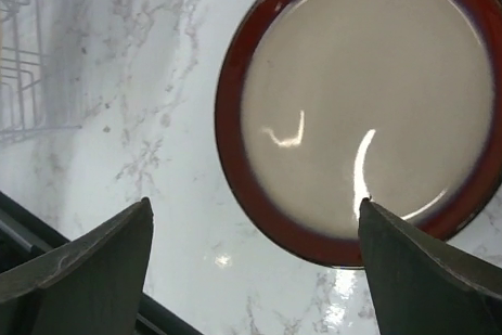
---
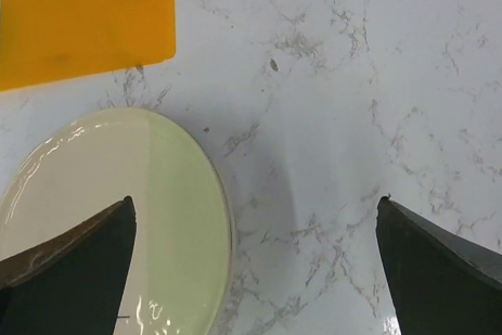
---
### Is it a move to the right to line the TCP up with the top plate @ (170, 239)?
No

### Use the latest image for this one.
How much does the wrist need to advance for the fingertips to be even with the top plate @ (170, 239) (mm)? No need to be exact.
63 millimetres

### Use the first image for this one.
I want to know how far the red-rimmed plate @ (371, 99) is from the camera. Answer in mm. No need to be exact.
261 millimetres

